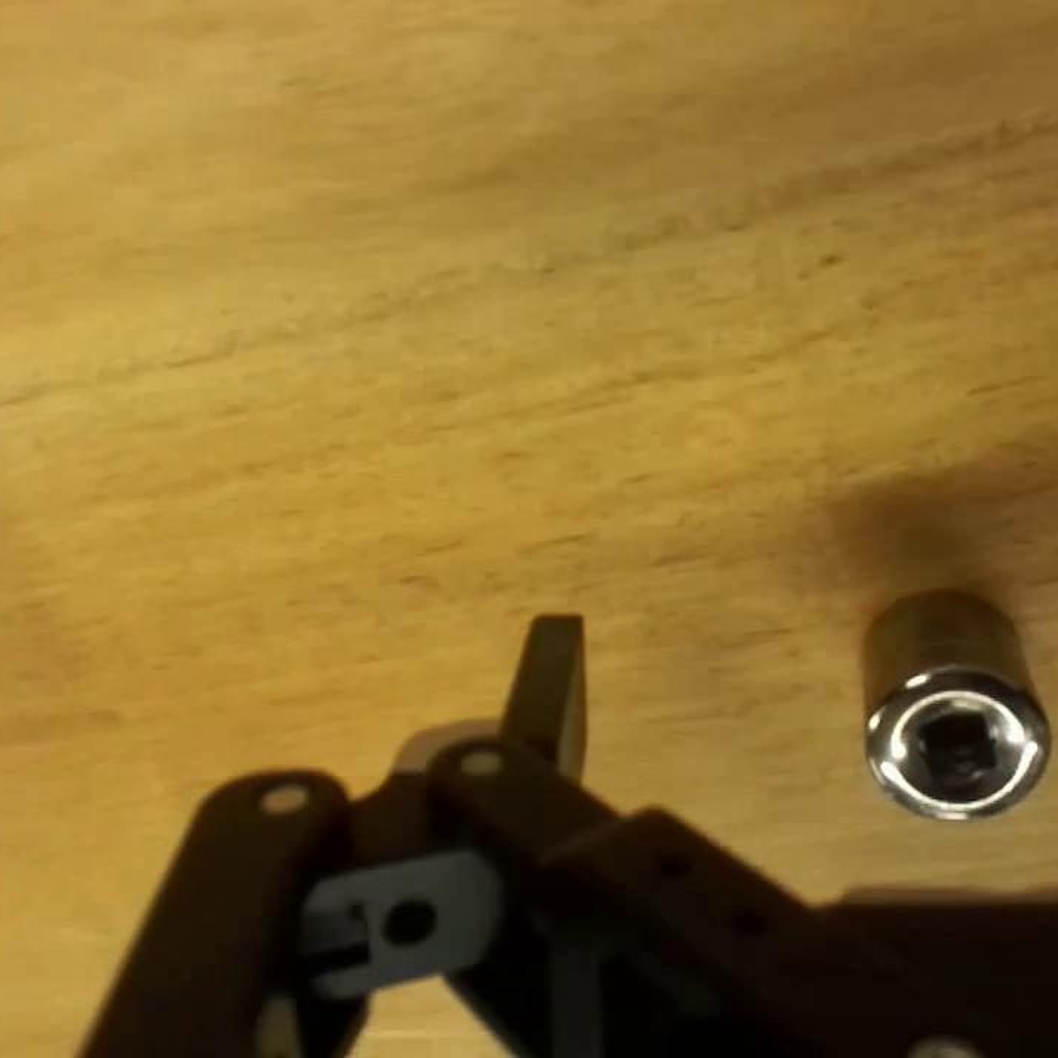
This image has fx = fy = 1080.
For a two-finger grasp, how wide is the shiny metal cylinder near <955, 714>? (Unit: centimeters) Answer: About 2.5 cm.
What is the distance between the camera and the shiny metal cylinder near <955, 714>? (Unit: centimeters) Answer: 15.9 cm from the camera.
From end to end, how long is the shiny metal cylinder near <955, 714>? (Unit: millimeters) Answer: It measures roughly 37 mm.
